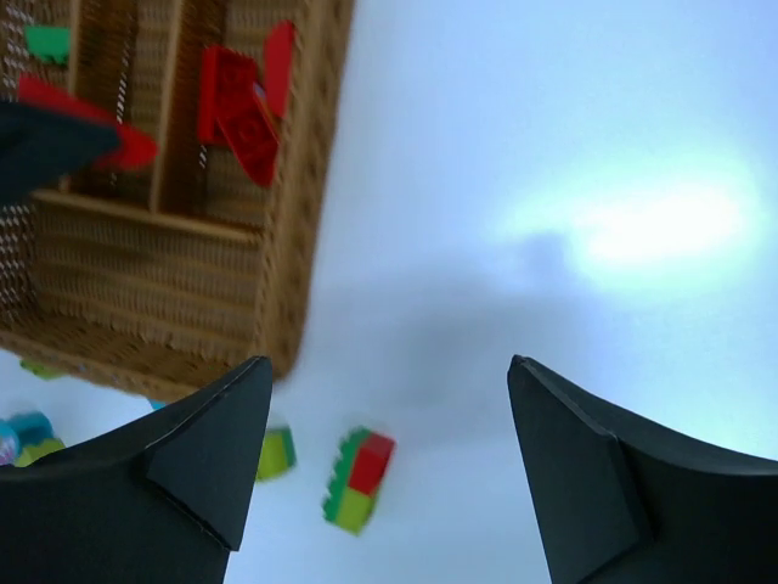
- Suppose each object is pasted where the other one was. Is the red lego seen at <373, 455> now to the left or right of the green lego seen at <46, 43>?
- Left
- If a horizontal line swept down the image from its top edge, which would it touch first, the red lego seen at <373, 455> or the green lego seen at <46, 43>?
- The green lego
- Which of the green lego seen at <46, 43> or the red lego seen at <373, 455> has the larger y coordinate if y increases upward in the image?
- The green lego
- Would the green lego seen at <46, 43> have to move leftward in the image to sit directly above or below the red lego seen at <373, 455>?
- No
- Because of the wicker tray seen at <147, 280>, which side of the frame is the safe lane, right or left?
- Right
